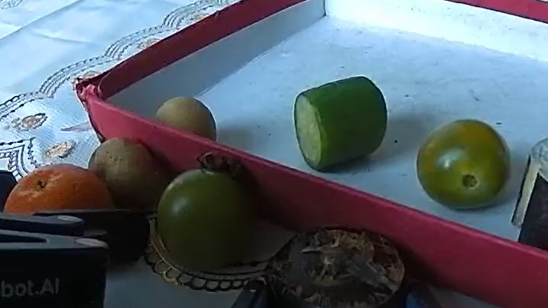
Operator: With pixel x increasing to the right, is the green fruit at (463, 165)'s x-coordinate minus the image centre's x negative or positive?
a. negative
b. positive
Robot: b
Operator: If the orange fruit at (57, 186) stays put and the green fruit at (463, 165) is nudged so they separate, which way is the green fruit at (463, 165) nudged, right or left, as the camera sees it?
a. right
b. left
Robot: a
